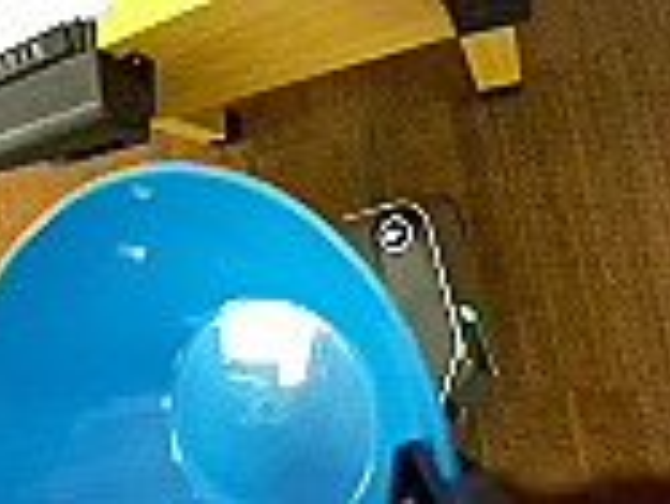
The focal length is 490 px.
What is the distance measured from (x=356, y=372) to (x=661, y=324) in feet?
2.853

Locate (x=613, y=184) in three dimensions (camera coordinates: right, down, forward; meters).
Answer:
(0.511, -0.123, 0.867)

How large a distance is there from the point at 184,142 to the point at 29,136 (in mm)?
973

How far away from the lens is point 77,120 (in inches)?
14.70

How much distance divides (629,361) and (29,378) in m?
0.952

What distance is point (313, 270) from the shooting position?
176 mm

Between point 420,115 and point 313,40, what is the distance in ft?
2.298

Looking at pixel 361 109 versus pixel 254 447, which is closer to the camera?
pixel 254 447

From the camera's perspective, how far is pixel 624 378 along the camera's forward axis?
0.867m

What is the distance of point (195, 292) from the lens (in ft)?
0.680

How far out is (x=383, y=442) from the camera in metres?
0.179

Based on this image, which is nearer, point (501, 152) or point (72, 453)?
point (72, 453)

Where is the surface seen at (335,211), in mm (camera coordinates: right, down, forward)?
(1, -94, 1133)

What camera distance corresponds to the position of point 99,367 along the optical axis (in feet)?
0.664

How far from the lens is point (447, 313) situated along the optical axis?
715 millimetres

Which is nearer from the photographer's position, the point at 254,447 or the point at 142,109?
the point at 254,447

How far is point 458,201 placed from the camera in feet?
3.275
